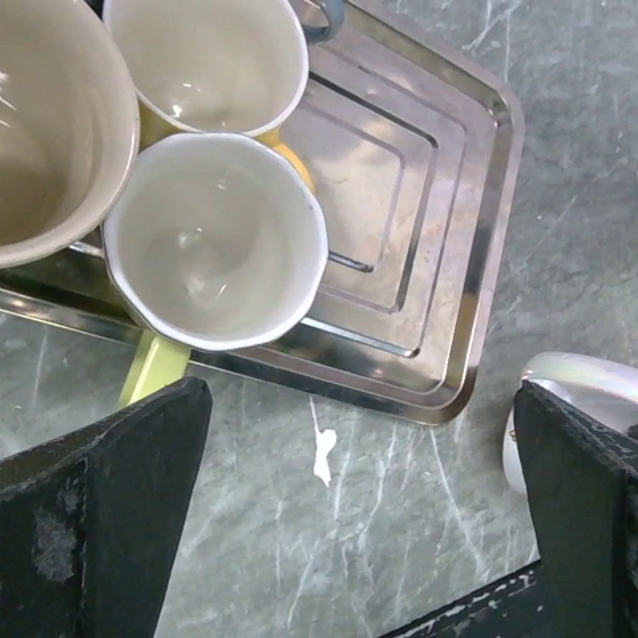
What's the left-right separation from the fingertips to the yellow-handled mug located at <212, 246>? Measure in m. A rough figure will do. left by 0.09 m
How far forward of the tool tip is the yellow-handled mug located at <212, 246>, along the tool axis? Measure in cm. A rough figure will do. 15 cm
